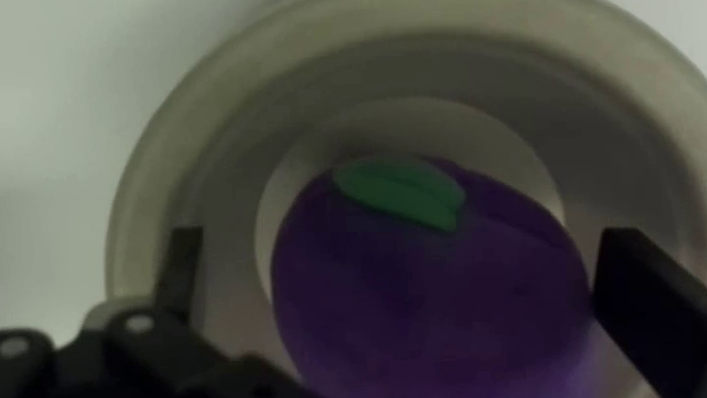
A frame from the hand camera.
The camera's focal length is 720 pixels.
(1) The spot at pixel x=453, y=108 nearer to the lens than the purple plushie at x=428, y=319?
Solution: Nope.
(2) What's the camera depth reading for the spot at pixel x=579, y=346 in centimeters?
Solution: 16.0
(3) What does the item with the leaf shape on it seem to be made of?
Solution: Soft fabric, like a plush toy
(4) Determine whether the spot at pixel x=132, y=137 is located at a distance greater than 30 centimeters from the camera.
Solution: Nope.
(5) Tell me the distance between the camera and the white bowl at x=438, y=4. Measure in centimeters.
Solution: 16.5
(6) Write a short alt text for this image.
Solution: Purple plush-like object at a pale bowl
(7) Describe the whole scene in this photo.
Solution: A rounded purple object with a green leaf shape on top sits in or just above a pale round bowl. Dark gripper fingers reach in from the lower left and the right. The bowl rests on a plain whitish surface, and the picture is dim and a little blurry.
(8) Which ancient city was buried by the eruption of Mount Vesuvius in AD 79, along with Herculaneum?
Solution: Pompeii
